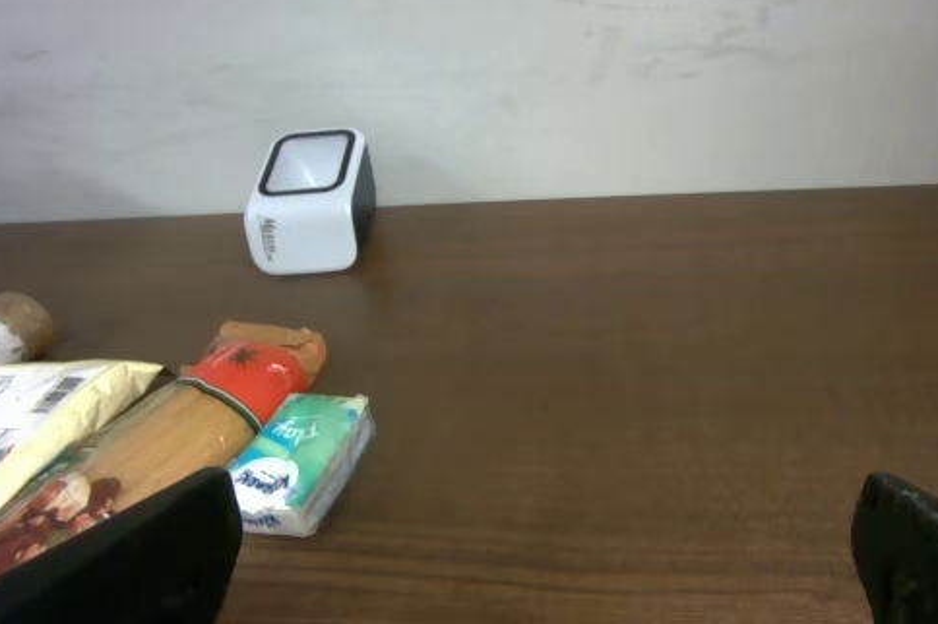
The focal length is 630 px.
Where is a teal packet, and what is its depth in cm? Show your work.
Location: (291, 469)
Edges: (251, 531), (337, 398)
Apparent size = √((337 - 251)² + (531 - 398)²) = 158 px
Real size ≈ 7.5 cm
Depth = focal length × real size / apparent size = 630 × 7.5 / 158 = 29.9 cm
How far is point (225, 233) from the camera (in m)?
0.627
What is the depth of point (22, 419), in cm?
33.7
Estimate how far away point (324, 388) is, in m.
0.400
